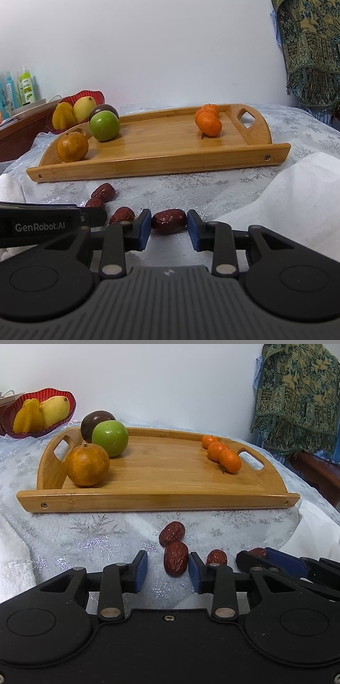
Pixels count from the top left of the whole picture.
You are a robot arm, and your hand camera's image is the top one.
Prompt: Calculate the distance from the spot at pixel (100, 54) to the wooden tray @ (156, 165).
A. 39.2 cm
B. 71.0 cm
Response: B. 71.0 cm

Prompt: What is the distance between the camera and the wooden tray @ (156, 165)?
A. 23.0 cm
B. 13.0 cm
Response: A. 23.0 cm

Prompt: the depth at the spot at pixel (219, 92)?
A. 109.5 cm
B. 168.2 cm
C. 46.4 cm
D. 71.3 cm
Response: D. 71.3 cm

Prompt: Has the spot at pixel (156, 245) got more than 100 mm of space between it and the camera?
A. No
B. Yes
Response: B. Yes

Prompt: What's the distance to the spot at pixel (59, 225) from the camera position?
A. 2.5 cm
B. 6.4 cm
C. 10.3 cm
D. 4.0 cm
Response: C. 10.3 cm

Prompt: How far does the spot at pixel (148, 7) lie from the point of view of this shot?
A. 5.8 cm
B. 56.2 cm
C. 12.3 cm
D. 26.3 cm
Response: B. 56.2 cm

